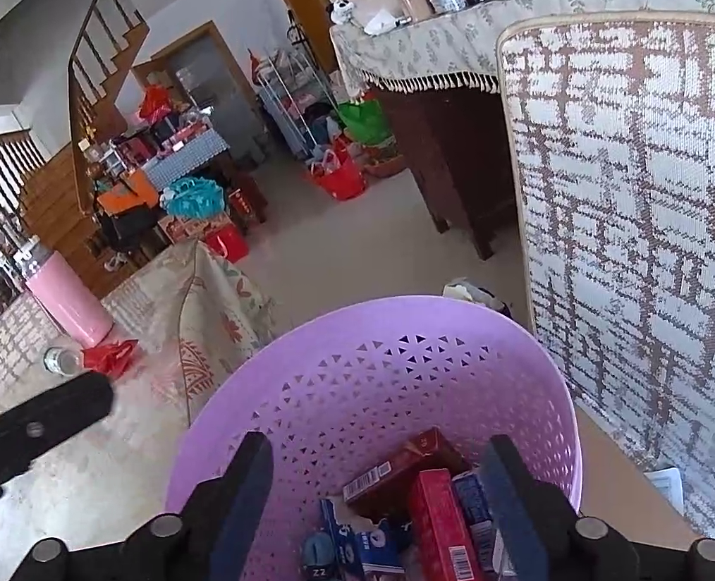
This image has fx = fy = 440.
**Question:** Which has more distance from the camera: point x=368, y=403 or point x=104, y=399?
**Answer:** point x=368, y=403

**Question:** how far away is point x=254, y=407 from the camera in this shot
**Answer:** 26.9 cm

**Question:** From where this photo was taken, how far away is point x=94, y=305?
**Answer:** 55.0 cm

